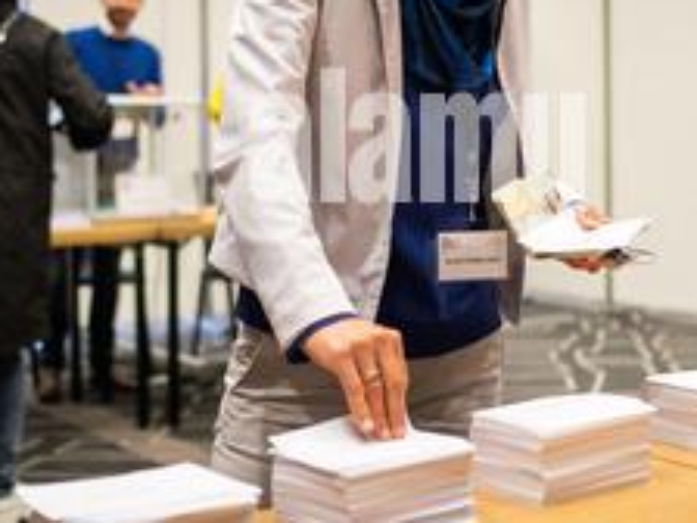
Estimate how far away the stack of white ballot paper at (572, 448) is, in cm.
129.2
